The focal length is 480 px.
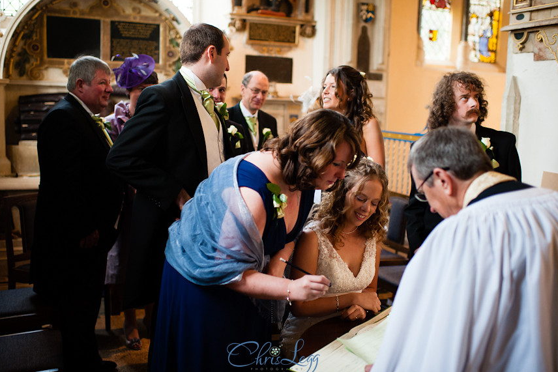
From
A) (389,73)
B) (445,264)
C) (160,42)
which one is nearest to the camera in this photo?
(445,264)

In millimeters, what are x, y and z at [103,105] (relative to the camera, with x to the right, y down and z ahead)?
(-1151, -525, 3145)

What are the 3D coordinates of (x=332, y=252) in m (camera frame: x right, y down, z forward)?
(0.24, 0.30, 2.17)

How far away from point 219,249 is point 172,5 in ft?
21.8

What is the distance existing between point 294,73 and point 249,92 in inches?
162

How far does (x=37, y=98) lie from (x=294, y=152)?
6.50m

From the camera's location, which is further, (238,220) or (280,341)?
(280,341)

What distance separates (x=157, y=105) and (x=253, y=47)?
629cm

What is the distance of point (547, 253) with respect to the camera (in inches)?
45.6

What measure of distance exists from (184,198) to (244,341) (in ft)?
2.54

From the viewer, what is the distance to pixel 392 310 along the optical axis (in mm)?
1268

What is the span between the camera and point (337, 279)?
6.99 feet

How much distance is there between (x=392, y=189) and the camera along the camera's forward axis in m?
7.57

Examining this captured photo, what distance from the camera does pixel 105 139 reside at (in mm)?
3041

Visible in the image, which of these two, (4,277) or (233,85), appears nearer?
(4,277)

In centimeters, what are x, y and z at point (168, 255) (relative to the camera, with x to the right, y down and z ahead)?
(-43, 27, 186)

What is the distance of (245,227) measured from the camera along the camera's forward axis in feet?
5.08

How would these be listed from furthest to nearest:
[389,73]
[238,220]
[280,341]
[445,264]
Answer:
[389,73]
[280,341]
[238,220]
[445,264]

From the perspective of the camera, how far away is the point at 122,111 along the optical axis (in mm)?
3779

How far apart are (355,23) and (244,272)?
7.50 m

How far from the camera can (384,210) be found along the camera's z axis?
229 cm

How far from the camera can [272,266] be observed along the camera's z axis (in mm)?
1780
